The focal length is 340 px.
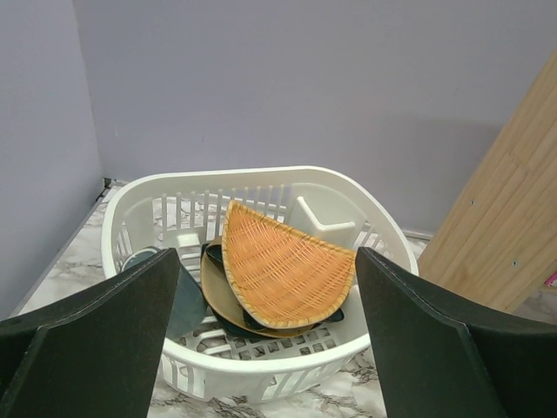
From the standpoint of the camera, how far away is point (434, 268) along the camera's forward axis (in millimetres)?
604

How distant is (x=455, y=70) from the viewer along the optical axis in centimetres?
58.1

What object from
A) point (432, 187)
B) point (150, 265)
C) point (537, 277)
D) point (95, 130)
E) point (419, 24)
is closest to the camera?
point (150, 265)

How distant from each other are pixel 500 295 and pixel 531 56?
408mm

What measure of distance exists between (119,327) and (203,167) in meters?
0.657

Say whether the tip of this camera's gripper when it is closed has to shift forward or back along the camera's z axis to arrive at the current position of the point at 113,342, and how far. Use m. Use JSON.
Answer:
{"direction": "back", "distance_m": 0.057}

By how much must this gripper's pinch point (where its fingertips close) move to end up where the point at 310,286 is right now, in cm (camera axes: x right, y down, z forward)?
(5.1, 9.2, 36.5)

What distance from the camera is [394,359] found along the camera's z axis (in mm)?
103

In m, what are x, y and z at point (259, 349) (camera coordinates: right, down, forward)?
(-0.031, 0.198, 0.494)

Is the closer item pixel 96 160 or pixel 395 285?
pixel 395 285

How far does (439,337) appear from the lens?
0.074 meters

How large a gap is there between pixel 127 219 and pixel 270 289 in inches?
8.75

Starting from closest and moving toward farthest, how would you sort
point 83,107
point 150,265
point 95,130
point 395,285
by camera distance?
point 395,285, point 150,265, point 83,107, point 95,130

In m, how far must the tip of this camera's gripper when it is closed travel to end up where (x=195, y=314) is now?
0.337

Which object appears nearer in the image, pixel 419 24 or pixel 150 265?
pixel 150 265

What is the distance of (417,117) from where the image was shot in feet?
2.090

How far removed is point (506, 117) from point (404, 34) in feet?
0.845

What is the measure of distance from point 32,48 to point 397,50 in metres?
0.548

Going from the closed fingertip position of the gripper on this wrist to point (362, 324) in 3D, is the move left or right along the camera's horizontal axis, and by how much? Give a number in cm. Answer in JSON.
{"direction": "right", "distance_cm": 12.0}

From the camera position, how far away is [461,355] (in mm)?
65

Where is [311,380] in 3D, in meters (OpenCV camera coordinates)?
(0.038, 0.211, 0.426)

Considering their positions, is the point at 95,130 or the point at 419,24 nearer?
the point at 419,24

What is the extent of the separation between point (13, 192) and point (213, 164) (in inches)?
13.74

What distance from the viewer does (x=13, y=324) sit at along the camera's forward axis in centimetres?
7.3

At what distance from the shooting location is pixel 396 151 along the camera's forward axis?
2.248ft

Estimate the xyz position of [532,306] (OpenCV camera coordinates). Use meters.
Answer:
(0.507, 0.187, 0.680)

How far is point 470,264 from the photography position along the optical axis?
0.514 metres
